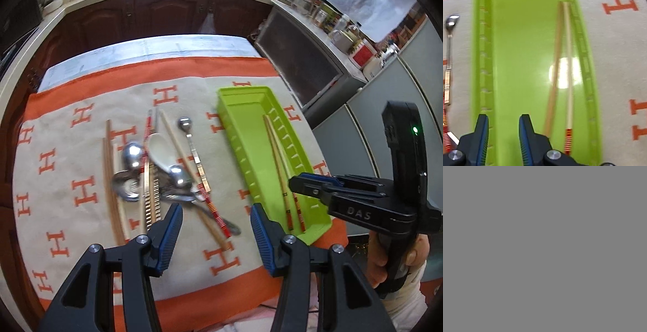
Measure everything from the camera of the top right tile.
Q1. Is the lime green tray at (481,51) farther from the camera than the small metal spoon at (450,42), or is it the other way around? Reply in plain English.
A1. The small metal spoon is deeper.

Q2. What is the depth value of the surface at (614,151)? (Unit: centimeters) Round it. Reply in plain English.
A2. Looks like 18 cm.

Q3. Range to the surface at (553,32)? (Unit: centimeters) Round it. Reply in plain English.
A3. Approximately 21 cm.

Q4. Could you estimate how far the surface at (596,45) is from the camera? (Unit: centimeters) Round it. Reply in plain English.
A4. It's roughly 20 cm from the lens.

